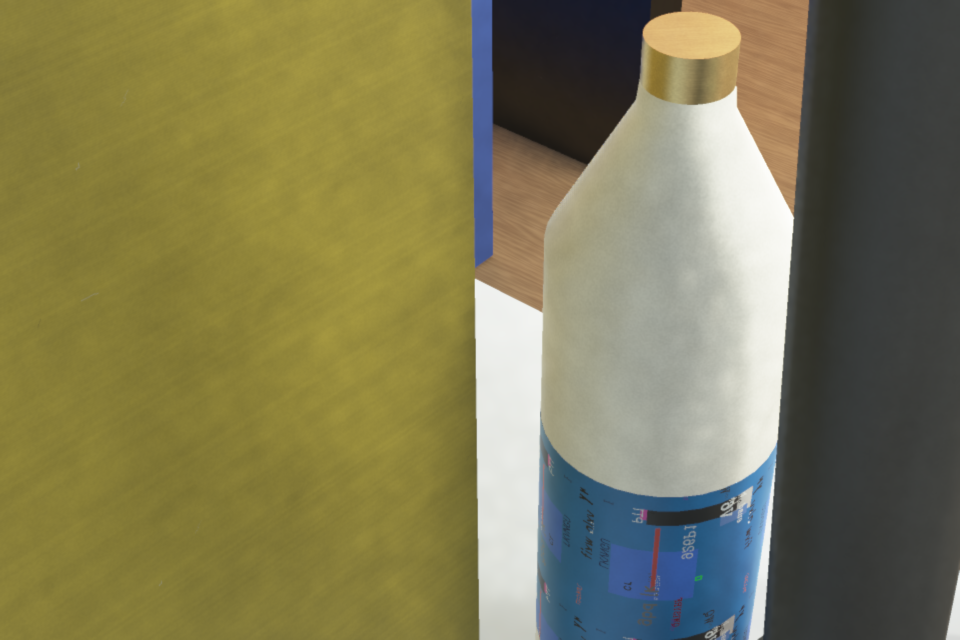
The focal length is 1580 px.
What distance separates the bottle at pixel (662, 360) from the surface at (758, 548)? Round it. Reply in plain English.
Answer: About 0.12 m.
Please determine how far apart the surface at (49, 511) and the surface at (450, 524) are. Round it. Reply in plain English.
Answer: Close to 0.18 m.
Could you estimate how far the bottle at pixel (662, 360) is from the camera? Round it. Reply in plain English.
Answer: It's about 0.51 m away.
Checking: how far is the surface at (376, 545) from my camera right now? Round it. Reply in plain English.
Answer: Looks like 0.53 m.
I'm trying to figure out how much farther back the surface at (303, 568) is than the surface at (49, 511). Any idea? Round it. Reply in plain English.
Answer: Around 0.10 m deeper.
Straight-line distance, the surface at (303, 568) to the surface at (376, 545)? Round it. Reply in plain English.
Answer: Straight line: 0.03 m.
How far does the surface at (551, 47) lie from the point of view of this shot? Round it. Reply in plain English.
Answer: Roughly 2.05 m from the viewpoint.
